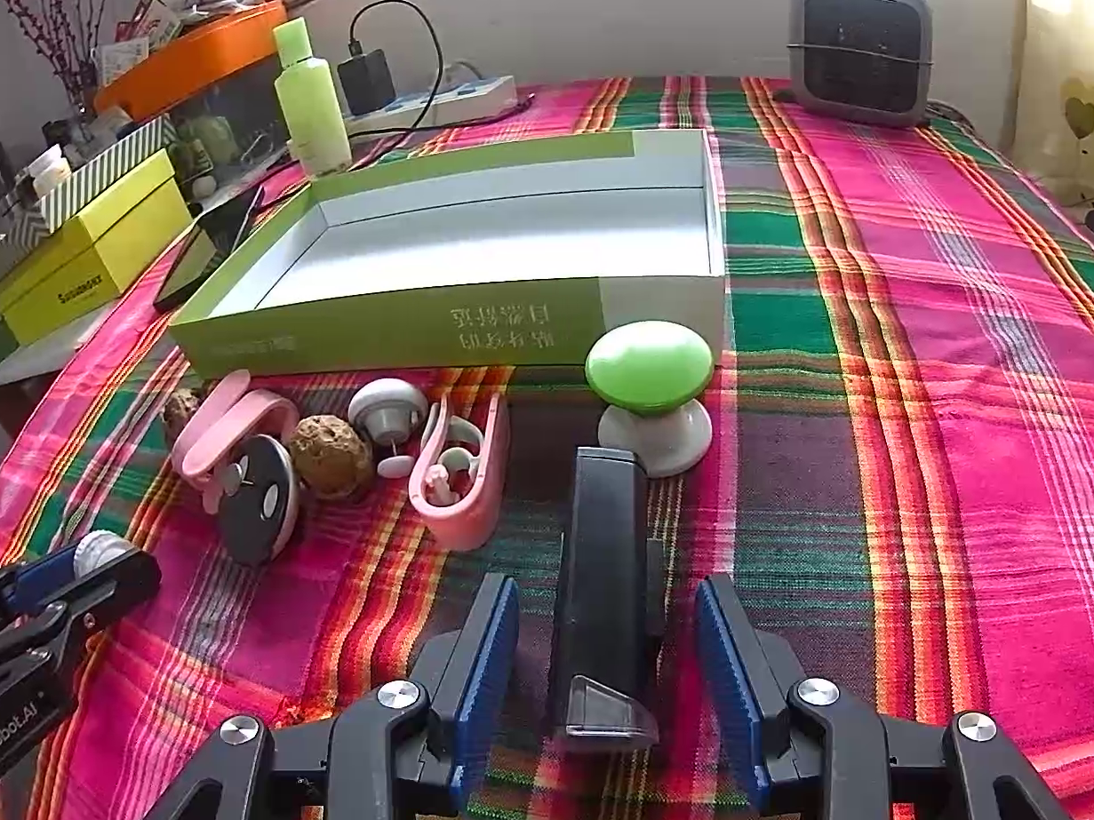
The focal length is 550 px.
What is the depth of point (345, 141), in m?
0.39
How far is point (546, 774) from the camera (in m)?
0.11
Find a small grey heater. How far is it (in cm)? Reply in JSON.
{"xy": [859, 34], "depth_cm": 29.3}
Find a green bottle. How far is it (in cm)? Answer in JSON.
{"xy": [306, 94], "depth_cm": 33.6}
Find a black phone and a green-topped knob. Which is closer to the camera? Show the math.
Black phone: at (222, 226), depth ≈ 33.9 cm
Green-topped knob: at (647, 367), depth ≈ 13.9 cm
Comparison: 13.9 < 33.9
Closer to the camera: green-topped knob
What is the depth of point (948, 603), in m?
0.12
